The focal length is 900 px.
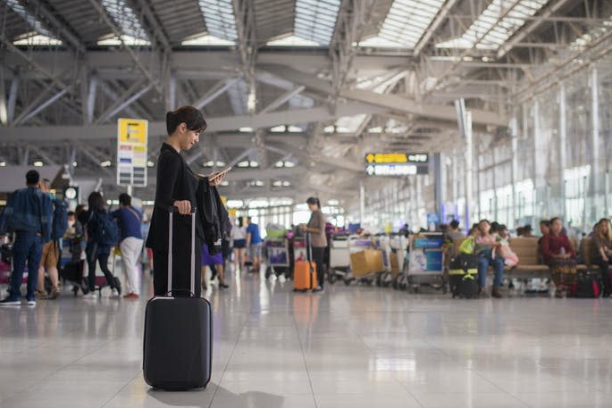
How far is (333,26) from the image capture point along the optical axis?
25.5 meters

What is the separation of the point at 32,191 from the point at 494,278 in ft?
24.5

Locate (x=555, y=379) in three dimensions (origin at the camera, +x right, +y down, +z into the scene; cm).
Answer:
(154, 109, 551)

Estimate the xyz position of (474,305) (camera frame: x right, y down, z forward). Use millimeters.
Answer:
(2364, 1426, 12517)

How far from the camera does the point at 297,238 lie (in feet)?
65.5

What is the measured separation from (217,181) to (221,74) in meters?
23.4

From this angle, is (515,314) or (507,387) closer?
(507,387)

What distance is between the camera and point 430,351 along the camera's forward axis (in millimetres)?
7000

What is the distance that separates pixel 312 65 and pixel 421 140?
65.0ft

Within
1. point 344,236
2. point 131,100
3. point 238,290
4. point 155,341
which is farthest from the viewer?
point 131,100

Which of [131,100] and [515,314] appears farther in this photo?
[131,100]

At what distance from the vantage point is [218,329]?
8.90m

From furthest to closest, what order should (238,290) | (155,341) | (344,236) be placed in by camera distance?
(344,236) > (238,290) > (155,341)

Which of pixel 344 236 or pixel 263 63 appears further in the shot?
pixel 263 63

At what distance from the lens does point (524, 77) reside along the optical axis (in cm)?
3121

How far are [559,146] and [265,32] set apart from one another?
9.44 meters

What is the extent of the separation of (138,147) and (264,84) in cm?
1387

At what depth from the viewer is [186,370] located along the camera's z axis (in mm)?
5107

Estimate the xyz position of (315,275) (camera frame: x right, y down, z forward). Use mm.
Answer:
(177, 1285, 16101)

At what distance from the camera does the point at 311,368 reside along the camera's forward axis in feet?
19.9

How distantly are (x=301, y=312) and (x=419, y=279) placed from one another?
5007 millimetres

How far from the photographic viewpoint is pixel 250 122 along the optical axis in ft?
97.8

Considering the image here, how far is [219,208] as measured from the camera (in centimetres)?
571
